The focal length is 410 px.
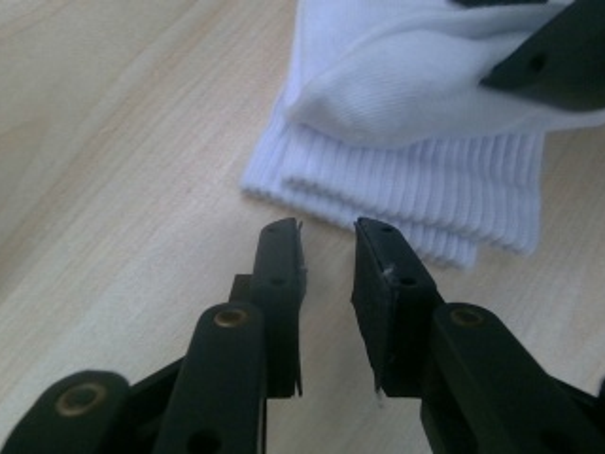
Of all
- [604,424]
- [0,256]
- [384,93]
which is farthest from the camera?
[0,256]

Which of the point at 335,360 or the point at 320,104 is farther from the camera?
the point at 335,360

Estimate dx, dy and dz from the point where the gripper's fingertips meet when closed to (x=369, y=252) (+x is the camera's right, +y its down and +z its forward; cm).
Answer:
(0.7, -0.3, -3.6)

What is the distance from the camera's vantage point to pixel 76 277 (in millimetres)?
115

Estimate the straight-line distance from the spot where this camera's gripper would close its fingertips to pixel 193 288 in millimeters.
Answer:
39

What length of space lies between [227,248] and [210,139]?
34 millimetres

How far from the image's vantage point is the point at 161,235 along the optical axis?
12.0cm

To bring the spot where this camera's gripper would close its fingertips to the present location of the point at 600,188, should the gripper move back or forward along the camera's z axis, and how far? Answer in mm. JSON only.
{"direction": "forward", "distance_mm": 25}

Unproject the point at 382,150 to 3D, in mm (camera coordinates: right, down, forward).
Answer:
(21, -20, 107)

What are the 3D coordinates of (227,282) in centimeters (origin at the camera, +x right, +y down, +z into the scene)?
(-2.2, 1.6, 12.0)

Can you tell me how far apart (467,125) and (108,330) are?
107 mm

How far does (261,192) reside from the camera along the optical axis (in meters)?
0.121

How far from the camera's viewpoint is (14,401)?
10.9 cm

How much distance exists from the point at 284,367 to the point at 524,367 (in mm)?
34

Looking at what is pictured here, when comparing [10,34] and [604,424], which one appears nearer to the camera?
[604,424]

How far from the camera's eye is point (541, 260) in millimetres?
132

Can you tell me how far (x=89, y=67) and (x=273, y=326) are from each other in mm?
108

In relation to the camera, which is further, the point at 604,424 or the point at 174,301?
the point at 174,301

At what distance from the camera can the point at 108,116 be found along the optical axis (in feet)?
0.404

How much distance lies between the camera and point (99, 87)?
124 mm

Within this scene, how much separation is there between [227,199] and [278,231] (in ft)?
0.134

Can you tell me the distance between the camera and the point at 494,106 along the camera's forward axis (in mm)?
85

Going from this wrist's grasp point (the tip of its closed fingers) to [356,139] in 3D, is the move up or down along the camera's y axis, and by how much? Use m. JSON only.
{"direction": "up", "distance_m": 0.029}

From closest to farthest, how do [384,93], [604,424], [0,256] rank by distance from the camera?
[604,424] → [384,93] → [0,256]

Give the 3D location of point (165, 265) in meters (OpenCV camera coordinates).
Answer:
(-0.040, 0.011, 0.119)

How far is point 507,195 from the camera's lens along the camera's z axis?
107 millimetres

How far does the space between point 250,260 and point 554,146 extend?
10.7 cm
